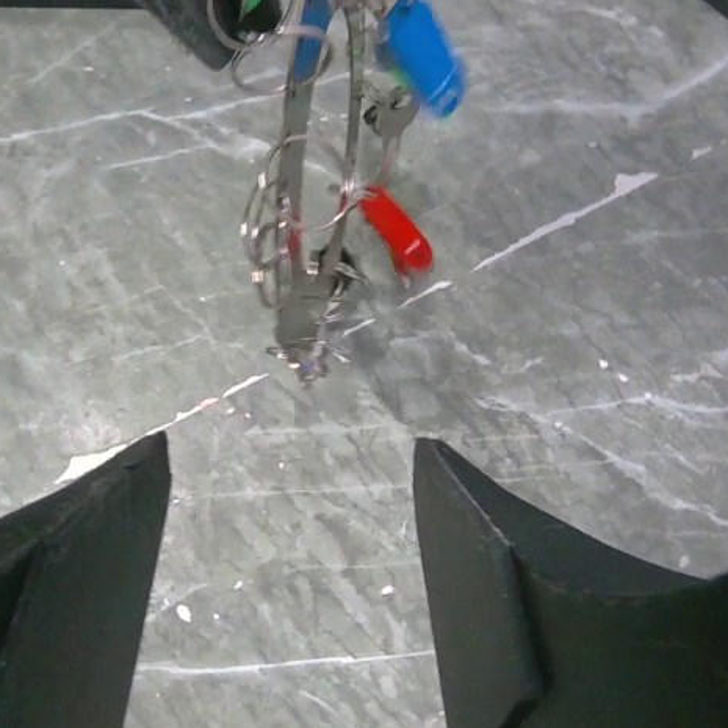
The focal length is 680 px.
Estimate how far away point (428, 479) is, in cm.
13.3
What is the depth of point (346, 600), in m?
0.310
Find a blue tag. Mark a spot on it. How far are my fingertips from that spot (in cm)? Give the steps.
Where the fingertips would meet: pixel (292, 455), depth ~ 14.9 cm
Blue tag: pixel (420, 50), depth ~ 24.4 cm
Ahead = object depth - fingertip depth = 24.4 - 14.9 = 9.5 cm
Right of the fingertips ~ 4.2 cm
Down from the fingertips ~ -13.4 cm
Straight-line distance = sqrt(ahead**2 + right**2 + down**2) = sqrt(9.5**2 + 4.2**2 + (-13.4)**2) = 17.0 cm
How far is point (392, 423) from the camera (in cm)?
32.2
